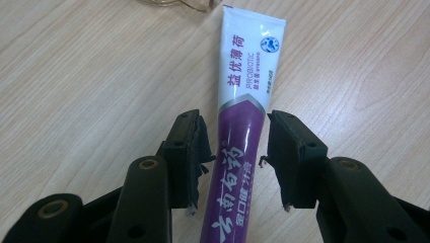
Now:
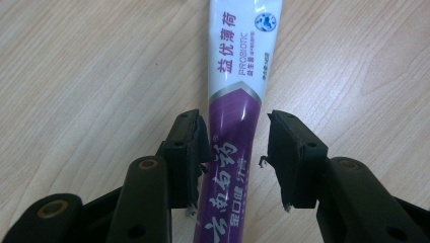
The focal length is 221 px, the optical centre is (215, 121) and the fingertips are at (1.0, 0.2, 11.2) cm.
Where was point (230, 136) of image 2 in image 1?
[237, 141]
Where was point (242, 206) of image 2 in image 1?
[247, 207]
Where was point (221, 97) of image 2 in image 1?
[230, 107]
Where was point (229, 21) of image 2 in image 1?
[238, 43]
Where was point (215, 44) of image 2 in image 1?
[226, 61]
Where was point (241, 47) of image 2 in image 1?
[248, 64]
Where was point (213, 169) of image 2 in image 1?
[221, 171]
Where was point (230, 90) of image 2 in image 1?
[238, 101]
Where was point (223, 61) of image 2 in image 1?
[232, 76]
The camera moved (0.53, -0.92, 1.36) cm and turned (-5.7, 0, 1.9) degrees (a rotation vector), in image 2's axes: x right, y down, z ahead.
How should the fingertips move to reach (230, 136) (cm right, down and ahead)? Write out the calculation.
Match in image 1: (237, 141)
Lens distortion: small
Without the rotation = (237, 141) rotated by (5.7, 0, -1.9) degrees = (237, 118)
Disparity in y = 118 - 136 = -18 px
Pixels from centre = 118 - 121 = -3 px
Depth = (focal length * move down - pixels from centre * move ahead) / disparity = (221 * (-0.92) - (-3) * 1.36) / (-18) = (-203.32 - (-4.08)) / (-18) = -199.24 / (-18) = 11.1 cm
Right of the camera = (x - centre x) * depth / focal length = (230 - 215) * 11.1 / 221 = 0.8 cm
Down from the camera = (y - centre y) * depth / focal length = (136 - 121) * 11.1 / 221 = 0.8 cm
From the fingertips = (right, down, depth) - fingertips = (0.8, 0.8, 11.1) - (1.0, 0.2, 11.2) = (-0.2, 0.6, -0.1) cm
Is that point where the fingertips would close? yes
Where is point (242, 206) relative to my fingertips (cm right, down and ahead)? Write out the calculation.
Match in image 1: (247, 207)
Lens distortion: small
Without the rotation = (247, 207) rotated by (5.7, 0, -1.9) degrees = (248, 181)
Disparity in y = 181 - 206 = -25 px
Pixels from centre = 181 - 121 = 60 px
Depth = (focal length * move down - pixels from centre * move ahead) / disparity = (221 * (-0.92) - 60 * 1.36) / (-25) = (-203.32 - 81.6) / (-25) = -284.92 / (-25) = 11.4 cm
Right of the camera = (x - centre x) * depth / focal length = (242 - 215) * 11.4 / 221 = 1.4 cm
Down from the camera = (y - centre y) * depth / focal length = (206 - 121) * 11.4 / 221 = 4.4 cm
From the fingertips = (right, down, depth) - fingertips = (1.4, 4.4, 11.4) - (1.0, 0.2, 11.2) = (0.4, 4.2, 0.2) cm
Is that point where the fingertips would close? no
